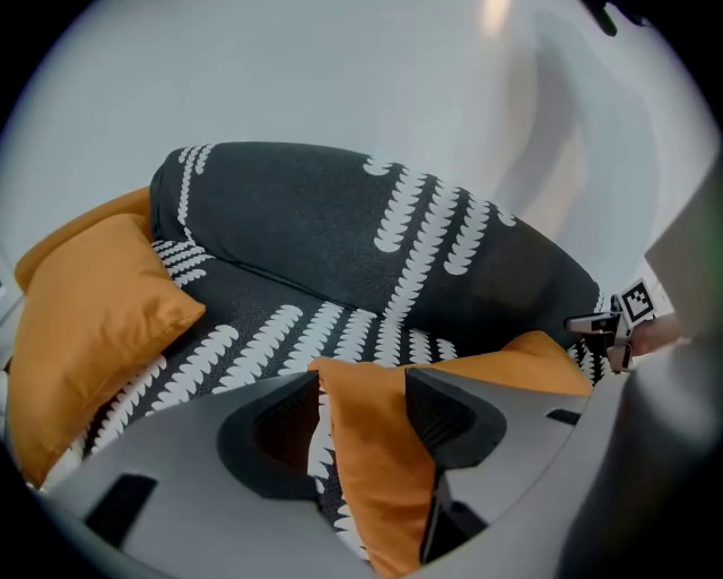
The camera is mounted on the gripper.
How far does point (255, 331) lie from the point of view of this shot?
0.248 meters, roughly.
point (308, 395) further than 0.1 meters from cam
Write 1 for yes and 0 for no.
0
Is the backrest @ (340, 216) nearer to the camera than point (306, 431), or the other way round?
Point (306, 431) is the nearer one.
